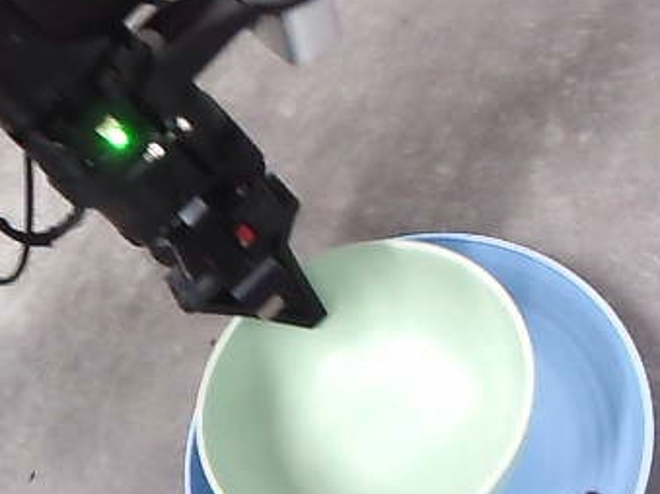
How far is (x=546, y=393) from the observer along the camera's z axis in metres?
0.377

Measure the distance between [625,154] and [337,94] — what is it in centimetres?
17.8

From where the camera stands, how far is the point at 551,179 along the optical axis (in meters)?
0.449

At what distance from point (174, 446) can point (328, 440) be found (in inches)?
3.64

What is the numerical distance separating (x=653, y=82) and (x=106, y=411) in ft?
1.073

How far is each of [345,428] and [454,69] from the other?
23.6cm

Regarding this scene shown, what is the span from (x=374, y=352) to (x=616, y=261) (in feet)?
0.379

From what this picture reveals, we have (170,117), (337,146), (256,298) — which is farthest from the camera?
(337,146)

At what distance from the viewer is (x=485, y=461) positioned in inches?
13.71

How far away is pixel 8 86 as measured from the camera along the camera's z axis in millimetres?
275

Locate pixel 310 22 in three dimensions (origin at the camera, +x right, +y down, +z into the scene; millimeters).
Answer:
(-7, -74, 297)

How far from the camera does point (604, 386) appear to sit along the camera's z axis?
14.27 inches

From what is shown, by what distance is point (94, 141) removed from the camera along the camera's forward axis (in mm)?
294

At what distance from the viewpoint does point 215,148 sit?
12.35 inches

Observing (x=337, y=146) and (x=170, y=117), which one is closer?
(x=170, y=117)

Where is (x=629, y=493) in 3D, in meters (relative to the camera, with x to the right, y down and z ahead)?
(0.108, 0.090, 0.325)

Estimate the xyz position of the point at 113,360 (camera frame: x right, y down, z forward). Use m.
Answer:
(-0.121, 0.064, 0.481)

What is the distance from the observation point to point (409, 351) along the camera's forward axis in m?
0.389

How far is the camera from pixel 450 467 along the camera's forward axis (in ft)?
1.178

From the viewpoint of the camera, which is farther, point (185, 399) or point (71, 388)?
point (71, 388)

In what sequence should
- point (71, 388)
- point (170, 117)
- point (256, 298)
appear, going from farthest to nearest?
1. point (71, 388)
2. point (256, 298)
3. point (170, 117)

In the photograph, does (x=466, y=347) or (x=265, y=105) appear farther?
(x=265, y=105)

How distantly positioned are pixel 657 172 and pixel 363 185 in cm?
14.7
